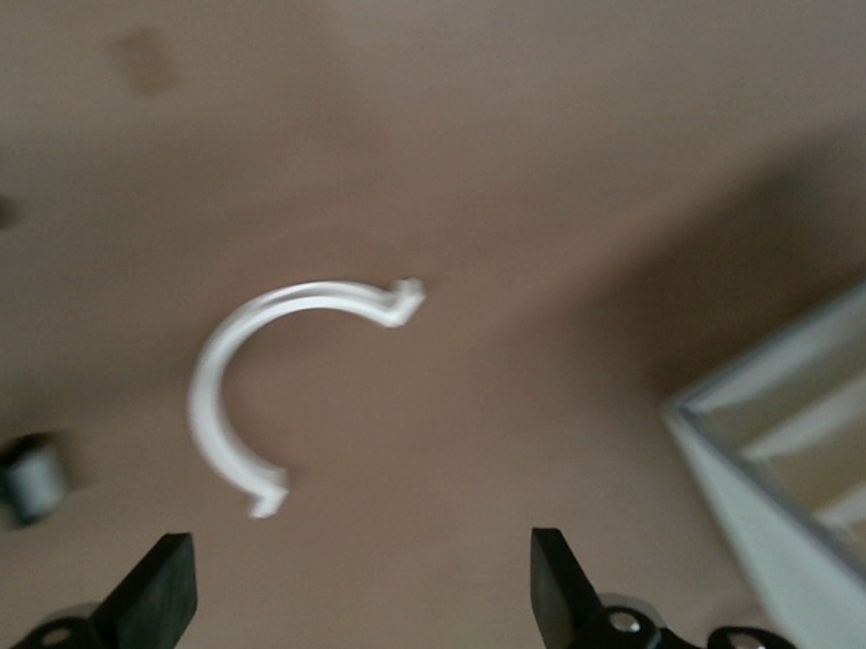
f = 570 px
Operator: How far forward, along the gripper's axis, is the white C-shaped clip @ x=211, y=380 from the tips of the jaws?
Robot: 19.9 centimeters along the approach axis.
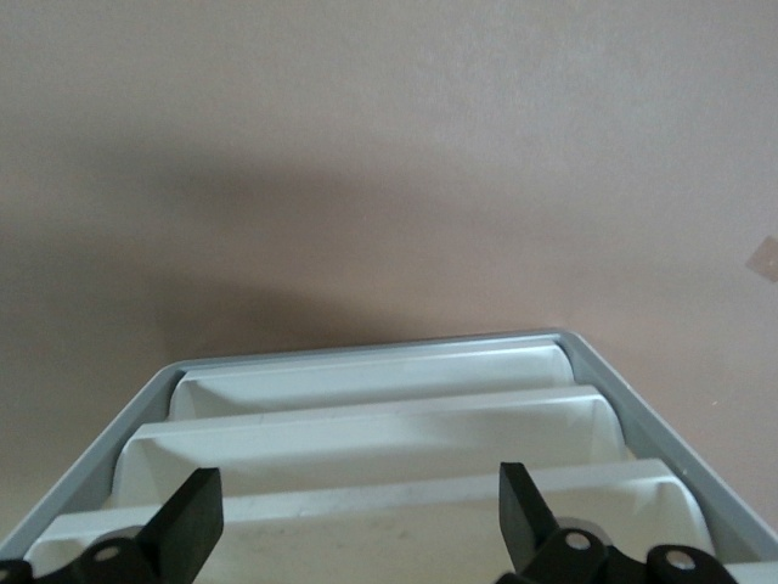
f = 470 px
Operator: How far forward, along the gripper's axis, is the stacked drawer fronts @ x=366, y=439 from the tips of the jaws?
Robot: 8.4 centimeters along the approach axis.
